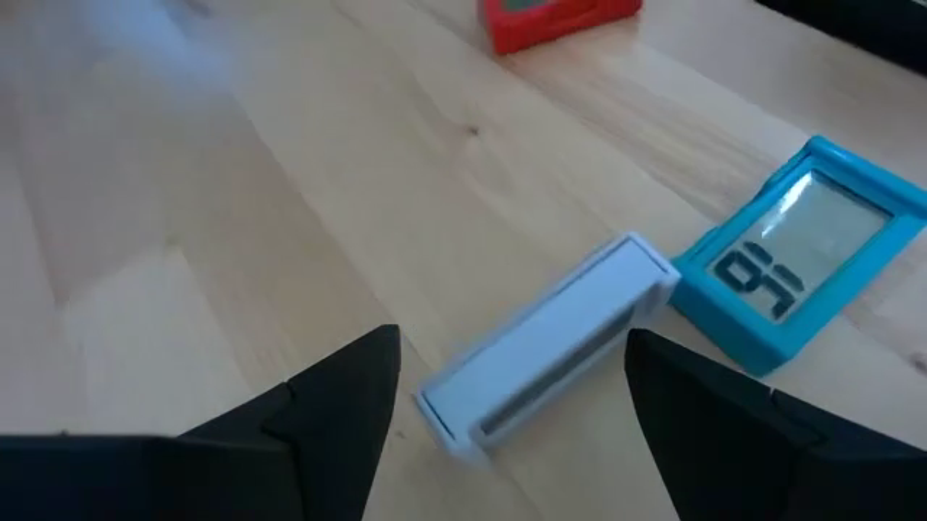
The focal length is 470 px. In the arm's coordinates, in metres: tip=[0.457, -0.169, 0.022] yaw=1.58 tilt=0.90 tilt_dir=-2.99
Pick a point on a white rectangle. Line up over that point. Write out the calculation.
White rectangle: at (551, 348)
Where the gripper would land: (511, 346)
Offset right in the image ≈ 0.009 m
Offset up in the image ≈ -0.004 m
Image right, in the arm's axes = (cos(yaw), sin(yaw)) = (cos(1.58), sin(1.58)) = (-0.009, 1.000)
Image up, in the arm's axes = (-sin(yaw), cos(yaw)) = (-1.000, -0.009)
Move = offset right × image right + offset up × image up = 0.009 × (-0.009, 1.000) + (-0.004) × (-1.000, -0.009) = (0.004, 0.009) m
Target = tip + move = (0.457, -0.169) + (0.004, 0.009) = (0.461, -0.160) m
Distance to move = √(0.004² + 0.009²) = 0.010 m
Lined up to begin with (within 0.02 m)? 0.010 < 0.02, so yes
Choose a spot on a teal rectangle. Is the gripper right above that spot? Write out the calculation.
Teal rectangle: at (797, 246)
Where the gripper would land: (511, 346)
Offset right in the image ≈ 0.074 m
Offset up in the image ≈ 0.026 m
Image right, in the arm's axes = (cos(yaw), sin(yaw)) = (cos(1.58), sin(1.58)) = (-0.009, 1.000)
Image up, in the arm's axes = (-sin(yaw), cos(yaw)) = (-1.000, -0.009)
Move = offset right × image right + offset up × image up = 0.074 × (-0.009, 1.000) + 0.026 × (-1.000, -0.009) = (-0.027, 0.074) m
Target = tip + move = (0.457, -0.169) + (-0.027, 0.074) = (0.430, -0.095) m
Distance to move = √((-0.027)² + 0.074²) = 0.079 m
Lined up (within 0.02 m)? 0.079 ≥ 0.02, so no
